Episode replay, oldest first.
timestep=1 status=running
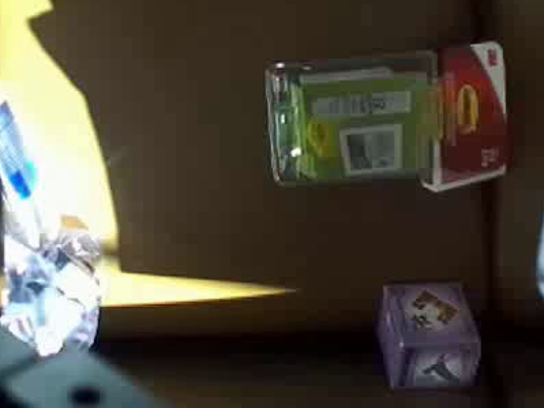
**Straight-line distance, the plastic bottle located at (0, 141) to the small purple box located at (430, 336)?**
376 mm

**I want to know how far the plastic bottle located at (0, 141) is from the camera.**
778 mm

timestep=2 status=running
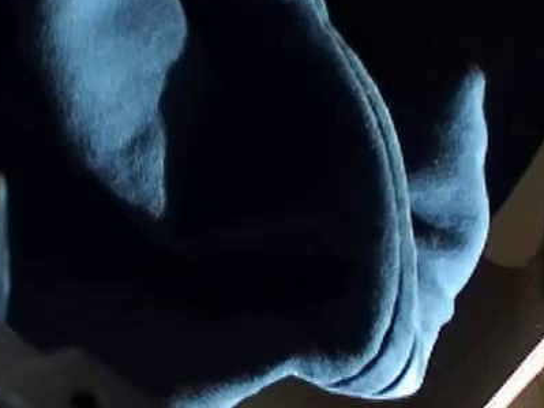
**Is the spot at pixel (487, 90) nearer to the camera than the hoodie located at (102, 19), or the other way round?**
the hoodie located at (102, 19)

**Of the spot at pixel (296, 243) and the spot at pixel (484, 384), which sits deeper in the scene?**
the spot at pixel (484, 384)

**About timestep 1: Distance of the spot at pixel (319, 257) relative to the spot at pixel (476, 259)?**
128 mm

